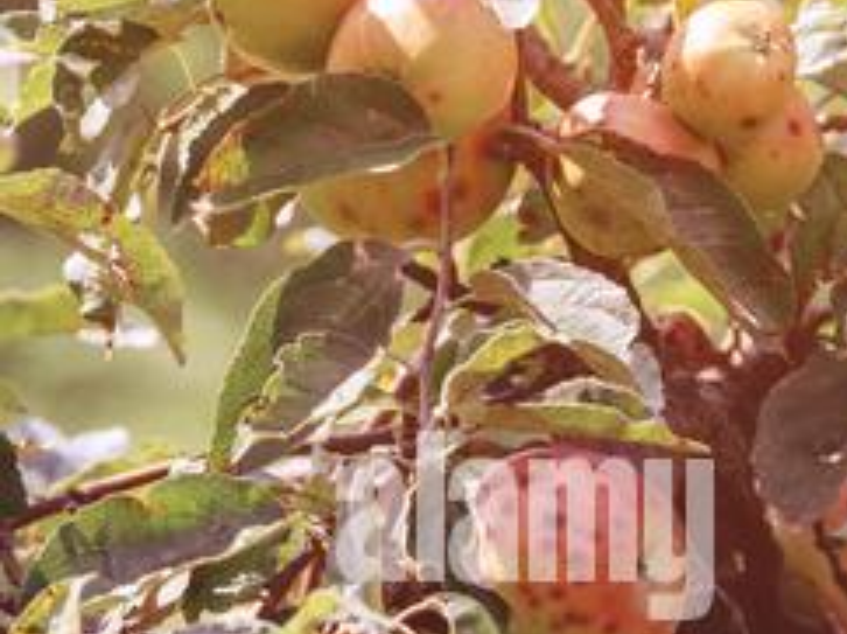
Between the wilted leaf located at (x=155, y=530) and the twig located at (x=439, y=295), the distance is 3.9 in.
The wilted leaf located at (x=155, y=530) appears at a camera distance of 43.3 in.
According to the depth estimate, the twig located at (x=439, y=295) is 43.8 in from the camera.
